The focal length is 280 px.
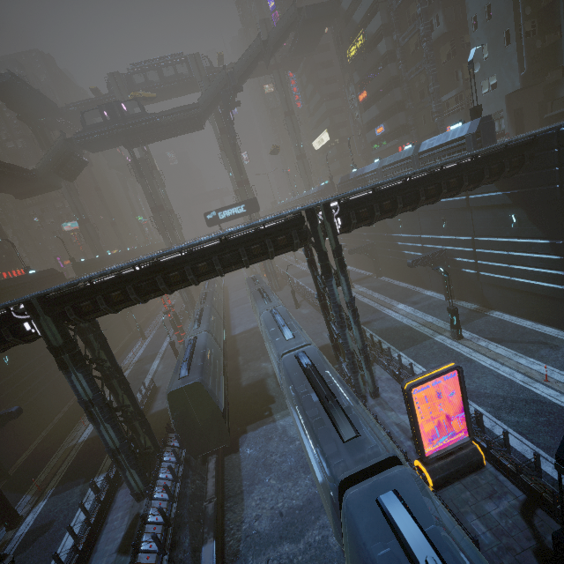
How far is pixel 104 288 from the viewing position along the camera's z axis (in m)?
12.5

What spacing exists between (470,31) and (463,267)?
25336 mm

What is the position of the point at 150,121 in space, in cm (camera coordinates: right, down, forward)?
(-1926, -2351, 4122)

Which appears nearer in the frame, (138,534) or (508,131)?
(138,534)

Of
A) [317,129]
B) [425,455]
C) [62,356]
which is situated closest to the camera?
[425,455]

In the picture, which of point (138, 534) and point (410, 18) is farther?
point (410, 18)

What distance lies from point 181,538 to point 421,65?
5056cm

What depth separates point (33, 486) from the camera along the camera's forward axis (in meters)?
19.1

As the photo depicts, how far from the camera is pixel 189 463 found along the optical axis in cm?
1725

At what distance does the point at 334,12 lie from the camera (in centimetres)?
4319

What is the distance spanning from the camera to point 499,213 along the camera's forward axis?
63.1 feet

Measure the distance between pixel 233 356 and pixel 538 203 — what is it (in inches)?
1110

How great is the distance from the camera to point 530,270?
60.0ft

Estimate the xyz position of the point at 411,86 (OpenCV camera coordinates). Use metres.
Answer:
(16.84, -25.46, 36.78)

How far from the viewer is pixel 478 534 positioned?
31.9ft

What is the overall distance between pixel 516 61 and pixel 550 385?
29.2 metres

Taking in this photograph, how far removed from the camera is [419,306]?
26.6m

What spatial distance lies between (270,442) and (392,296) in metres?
20.0

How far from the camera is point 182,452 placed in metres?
17.8

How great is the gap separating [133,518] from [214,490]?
418 centimetres

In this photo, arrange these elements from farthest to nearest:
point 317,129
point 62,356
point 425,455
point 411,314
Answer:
point 317,129, point 411,314, point 62,356, point 425,455

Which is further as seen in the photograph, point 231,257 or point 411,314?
point 411,314

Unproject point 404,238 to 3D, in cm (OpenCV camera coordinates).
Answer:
(1307, -464, 2998)
